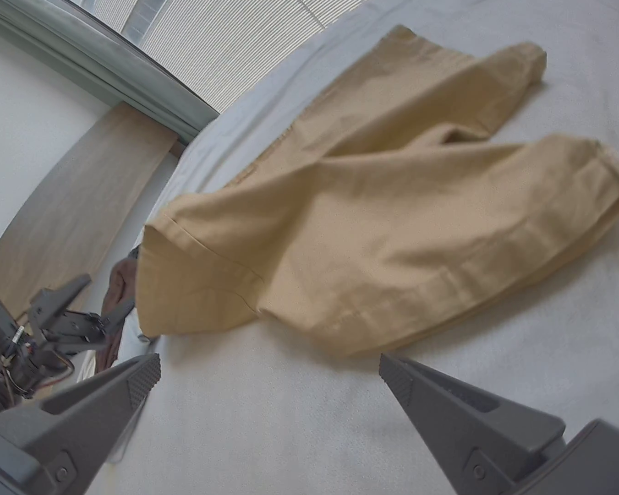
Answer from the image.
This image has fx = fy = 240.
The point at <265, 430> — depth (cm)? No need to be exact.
About 14cm.
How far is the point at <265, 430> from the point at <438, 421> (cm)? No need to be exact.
About 12cm.
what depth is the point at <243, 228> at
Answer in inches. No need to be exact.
About 7in.
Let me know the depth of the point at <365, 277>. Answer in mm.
About 130mm.
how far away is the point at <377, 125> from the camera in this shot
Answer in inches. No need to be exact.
About 6in.
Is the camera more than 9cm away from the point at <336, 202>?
Yep.
